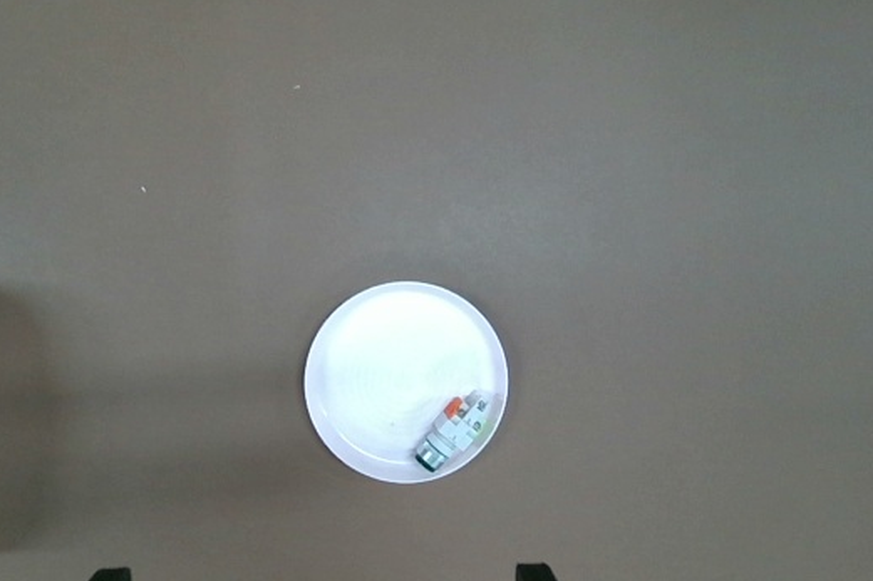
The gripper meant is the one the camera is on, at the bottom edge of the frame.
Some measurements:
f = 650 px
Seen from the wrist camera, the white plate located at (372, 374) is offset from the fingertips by 2cm right.
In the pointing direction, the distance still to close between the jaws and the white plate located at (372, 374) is 44cm.
